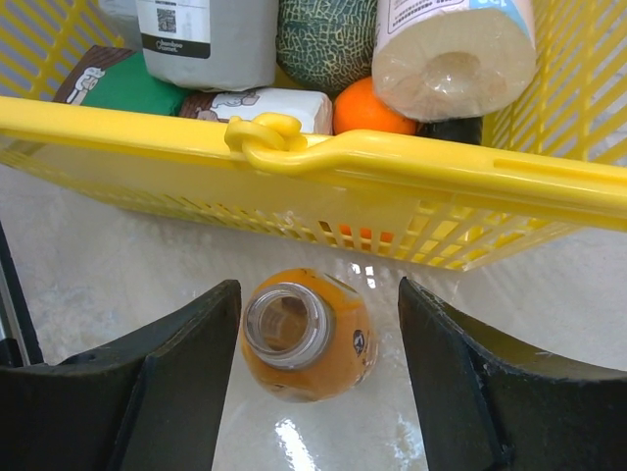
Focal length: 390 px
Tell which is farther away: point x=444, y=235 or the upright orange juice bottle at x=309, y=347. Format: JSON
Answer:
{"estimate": "point x=444, y=235"}
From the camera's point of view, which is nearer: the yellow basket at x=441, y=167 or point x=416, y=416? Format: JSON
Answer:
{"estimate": "yellow basket at x=441, y=167"}
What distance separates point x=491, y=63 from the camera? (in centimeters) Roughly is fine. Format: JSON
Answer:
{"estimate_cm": 25}
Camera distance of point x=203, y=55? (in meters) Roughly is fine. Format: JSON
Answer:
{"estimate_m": 0.28}
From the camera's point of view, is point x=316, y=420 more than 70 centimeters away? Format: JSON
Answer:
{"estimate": false}
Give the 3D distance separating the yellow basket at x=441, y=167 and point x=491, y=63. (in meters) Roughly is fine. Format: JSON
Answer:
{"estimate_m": 0.18}
